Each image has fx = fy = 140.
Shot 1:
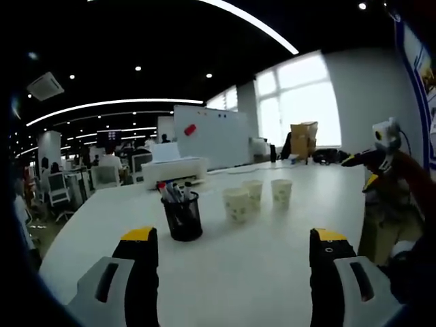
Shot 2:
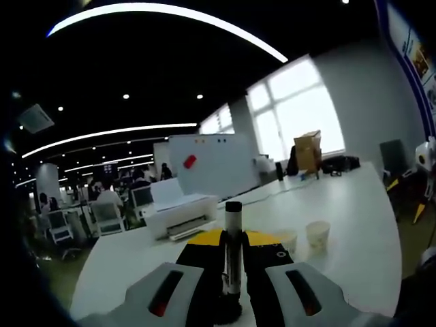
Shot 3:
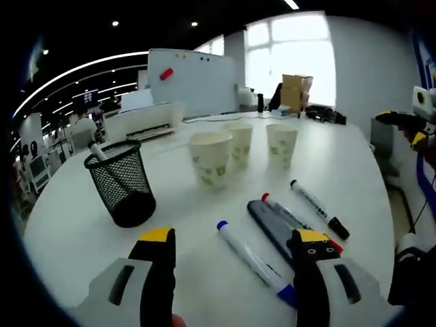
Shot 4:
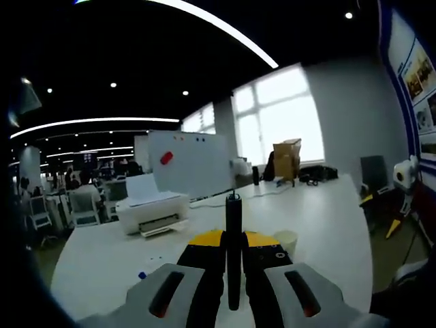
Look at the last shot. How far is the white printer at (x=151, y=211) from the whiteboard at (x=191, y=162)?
Roughly 0.7 meters.

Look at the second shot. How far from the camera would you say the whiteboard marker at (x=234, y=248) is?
Roughly 0.1 meters.

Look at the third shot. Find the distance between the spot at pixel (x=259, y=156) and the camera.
Roughly 0.4 meters.

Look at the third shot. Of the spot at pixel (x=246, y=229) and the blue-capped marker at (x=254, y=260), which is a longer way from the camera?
The spot at pixel (x=246, y=229).

